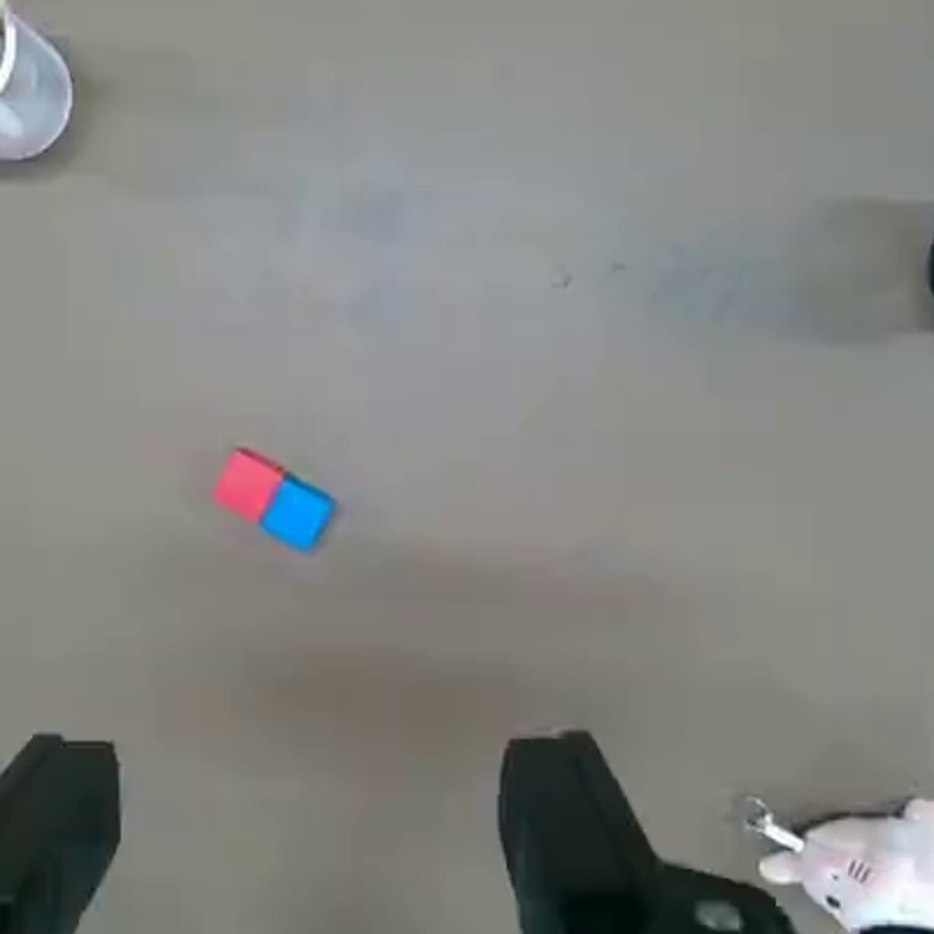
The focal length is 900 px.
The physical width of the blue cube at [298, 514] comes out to 3.6 centimetres.
